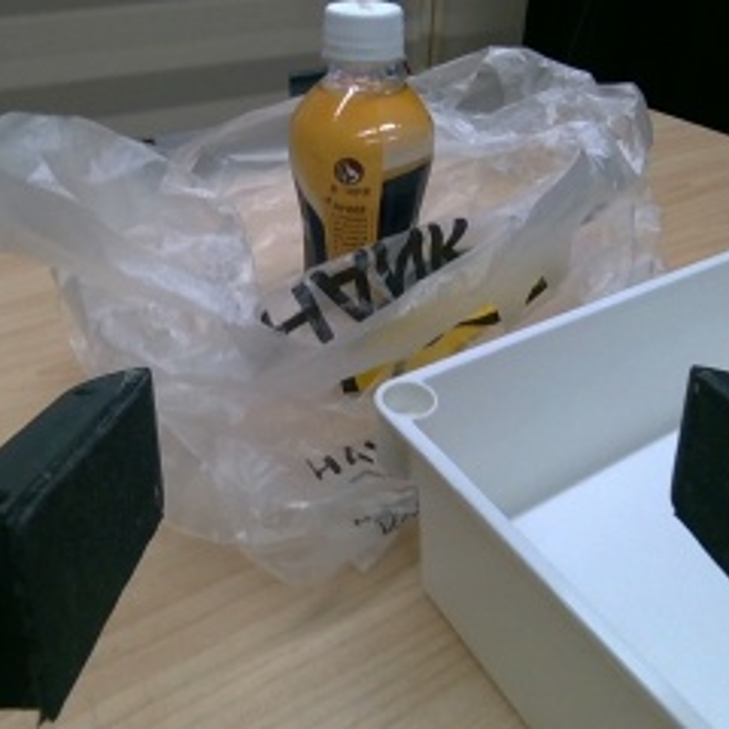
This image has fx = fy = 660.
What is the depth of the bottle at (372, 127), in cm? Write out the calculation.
Actual size ~ 5.4 cm
Edges: (291, 139), (429, 120)
Size in pixels = sqrt((429 - 291)**2 + (139 - 120)**2) = 139 px
Distance = focal length * actual size / size in pixels = 660 * 5.4 / 139 = 25.6 cm
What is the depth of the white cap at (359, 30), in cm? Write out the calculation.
Actual size ~ 2.8 cm
Edges: (326, 30), (402, 30)
Size in pixels = 402 - 326 = 76 px
Distance = focal length * actual size / size in pixels = 660 * 2.8 / 76 = 24.3 cm
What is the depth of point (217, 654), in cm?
21.5
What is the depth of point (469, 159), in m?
0.33
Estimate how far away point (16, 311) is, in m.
0.38
